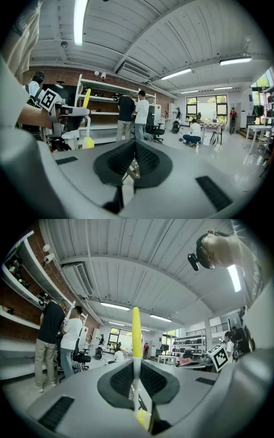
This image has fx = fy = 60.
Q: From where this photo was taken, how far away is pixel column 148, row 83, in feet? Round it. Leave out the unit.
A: 10
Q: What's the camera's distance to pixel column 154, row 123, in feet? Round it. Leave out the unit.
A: 10
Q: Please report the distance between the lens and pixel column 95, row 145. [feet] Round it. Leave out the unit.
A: 5
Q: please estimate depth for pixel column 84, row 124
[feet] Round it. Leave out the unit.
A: 5
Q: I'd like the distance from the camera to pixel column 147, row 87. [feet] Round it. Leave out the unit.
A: 11
